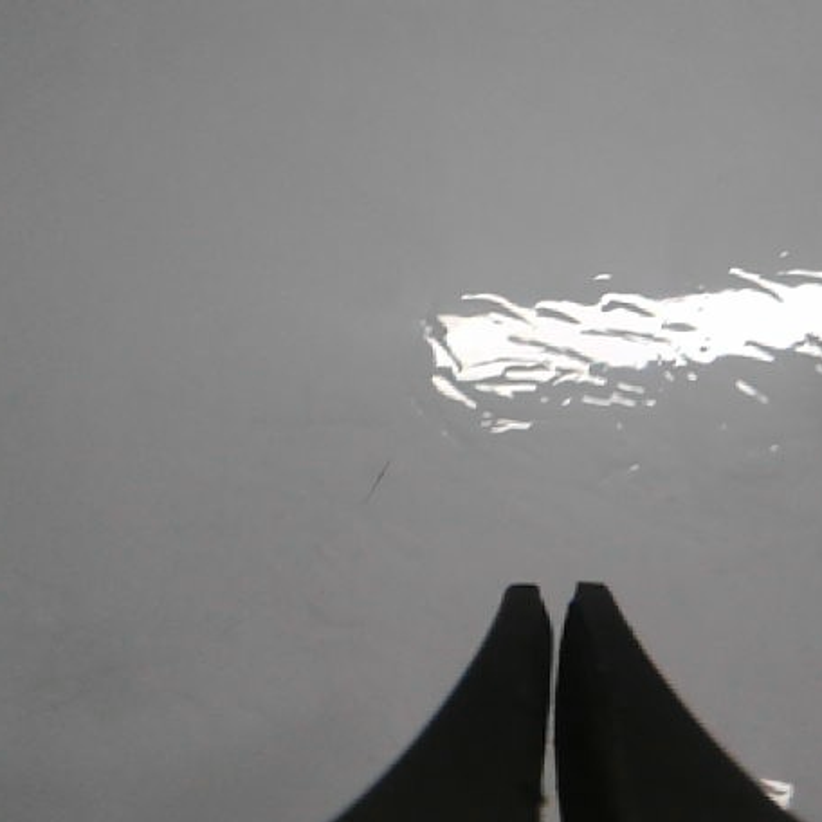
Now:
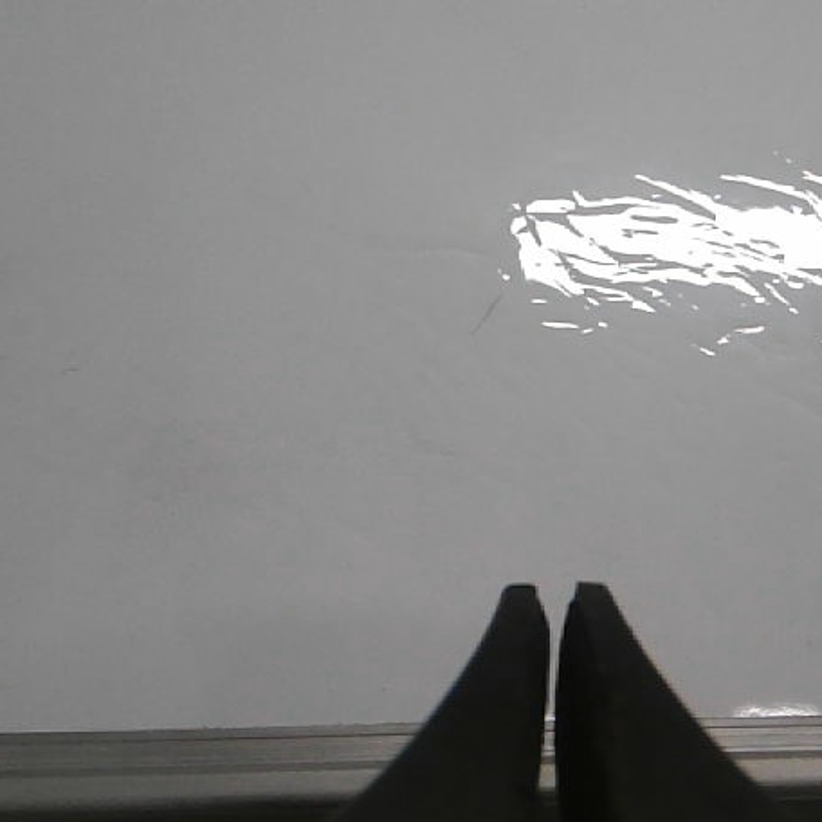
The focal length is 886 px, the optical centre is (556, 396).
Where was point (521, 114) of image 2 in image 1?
[399, 287]
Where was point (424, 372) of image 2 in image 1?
[321, 544]
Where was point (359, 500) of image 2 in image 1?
[263, 683]
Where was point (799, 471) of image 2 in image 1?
[689, 599]
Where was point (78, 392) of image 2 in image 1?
out of view
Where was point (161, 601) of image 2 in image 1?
[64, 816]
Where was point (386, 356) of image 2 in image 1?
[282, 533]
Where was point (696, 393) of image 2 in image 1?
[586, 535]
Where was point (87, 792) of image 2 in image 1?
out of view
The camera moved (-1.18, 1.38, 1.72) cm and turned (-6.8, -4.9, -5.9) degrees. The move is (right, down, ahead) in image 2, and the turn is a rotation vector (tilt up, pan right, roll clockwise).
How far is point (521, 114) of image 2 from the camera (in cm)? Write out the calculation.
Match in image 1: (399, 287)
Lens distortion: small
Without the rotation = (399, 287) rotated by (6.8, 4.9, 5.9) degrees = (491, 168)
Shift in y = 168 - 114 = 54 px
Pixels from centre = 168 - 396 = -228 px
Depth = (focal length * move down - pixels from centre * move ahead) / shift = (886 * 1.38 - (-228) * 1.72) / 54 = (1222.68 - (-392.16)) / 54 = 1614.84 / 54 = 29.9 cm
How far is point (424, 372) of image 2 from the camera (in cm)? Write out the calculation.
Match in image 1: (321, 544)
Lens distortion: small
Without the rotation = (321, 544) rotated by (6.8, 4.9, 5.9) degrees = (394, 416)
Shift in y = 416 - 372 = 44 px
Pixels from centre = 416 - 396 = 20 px
Depth = (focal length * move down - pixels from centre * move ahead) / shift = (886 * 1.38 - 20 * 1.72) / 44 = (1222.68 - 34.4) / 44 = 1188.28 / 44 = 27.0 cm
